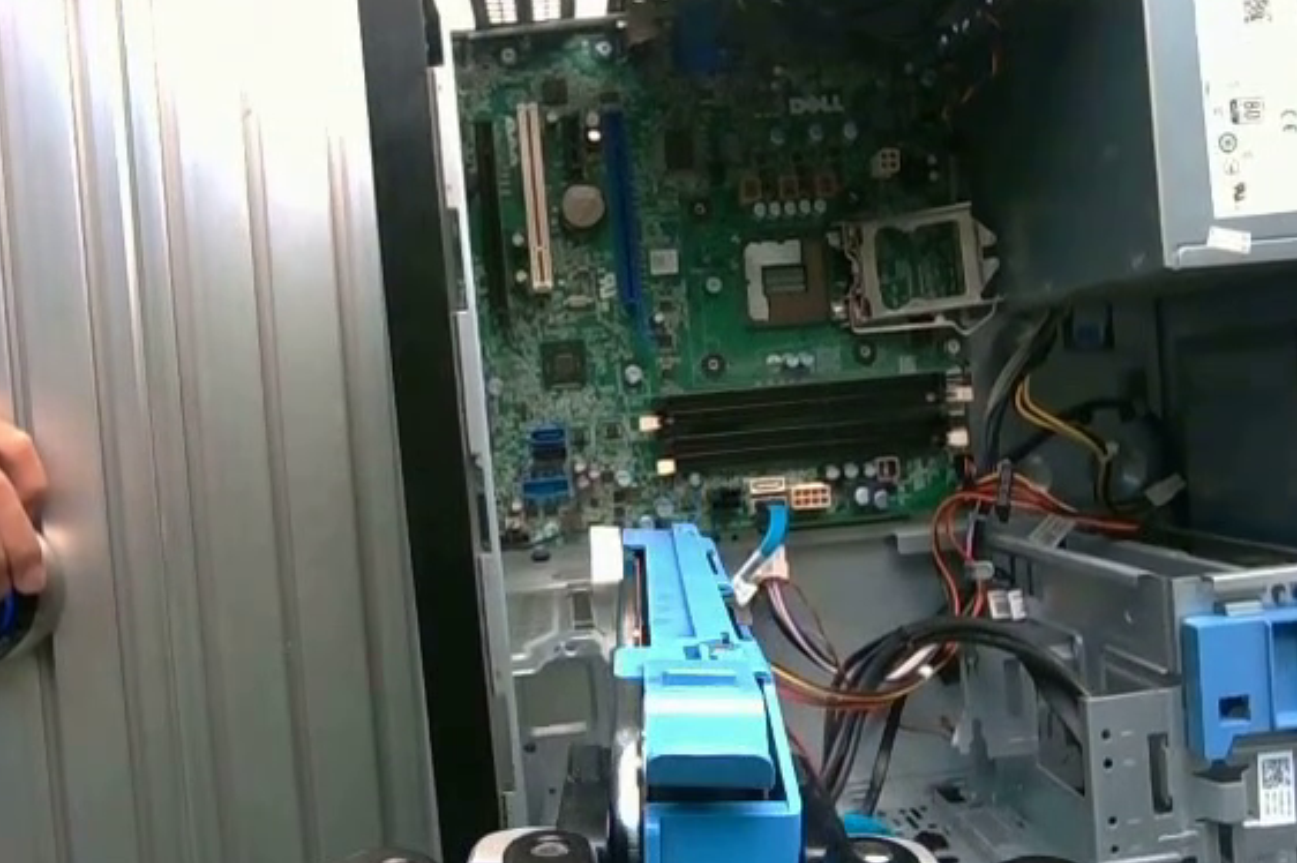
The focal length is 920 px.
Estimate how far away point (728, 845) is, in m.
0.12
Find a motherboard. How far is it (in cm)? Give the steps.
Position in the image: (732, 268)
Endpoints: (718, 73), (750, 522)
Size in the image = √((750 - 718)² + (522 - 73)²) = 450 px
Physical size ≈ 21.6 cm
Distance = focal length · physical size / size in the image = 920 · 21.6 / 450 = 44.2 cm
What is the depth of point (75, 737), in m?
0.44
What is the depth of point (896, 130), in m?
0.44
